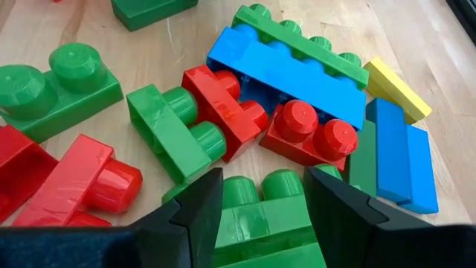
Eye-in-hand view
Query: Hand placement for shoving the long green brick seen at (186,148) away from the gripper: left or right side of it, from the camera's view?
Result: right
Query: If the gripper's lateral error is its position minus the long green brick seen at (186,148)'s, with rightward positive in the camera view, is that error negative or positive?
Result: positive
